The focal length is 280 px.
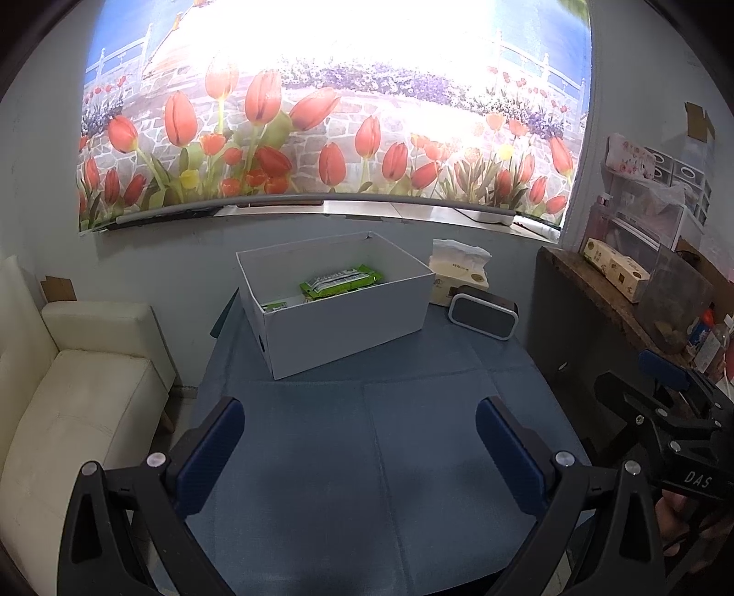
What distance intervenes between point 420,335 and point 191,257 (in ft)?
2.038

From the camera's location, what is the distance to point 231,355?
42.0cm

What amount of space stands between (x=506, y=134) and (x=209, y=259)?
85.8cm

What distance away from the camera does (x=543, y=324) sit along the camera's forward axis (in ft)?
3.100

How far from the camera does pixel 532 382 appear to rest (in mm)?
426

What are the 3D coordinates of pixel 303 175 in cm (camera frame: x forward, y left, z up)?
(56.1, 13.2, 31.4)

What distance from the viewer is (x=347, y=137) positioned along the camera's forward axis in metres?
0.523

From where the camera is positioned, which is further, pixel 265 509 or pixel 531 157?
pixel 531 157

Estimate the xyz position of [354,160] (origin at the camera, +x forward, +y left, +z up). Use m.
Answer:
(0.561, 0.018, 0.350)

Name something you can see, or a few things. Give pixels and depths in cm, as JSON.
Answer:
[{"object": "green snack packet", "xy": [342, 281], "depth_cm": 54.5}, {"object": "white rectangular box", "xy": [340, 317], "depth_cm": 39.0}]

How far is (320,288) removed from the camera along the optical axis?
1.713ft

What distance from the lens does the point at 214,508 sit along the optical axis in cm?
22.7

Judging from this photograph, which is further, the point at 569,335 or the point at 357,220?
the point at 569,335

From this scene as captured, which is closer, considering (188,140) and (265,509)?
(265,509)

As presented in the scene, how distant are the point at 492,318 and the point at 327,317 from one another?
1.053 ft

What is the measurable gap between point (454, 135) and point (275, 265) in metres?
0.513

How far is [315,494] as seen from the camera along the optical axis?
0.867ft

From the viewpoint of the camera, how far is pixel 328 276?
56.8 cm
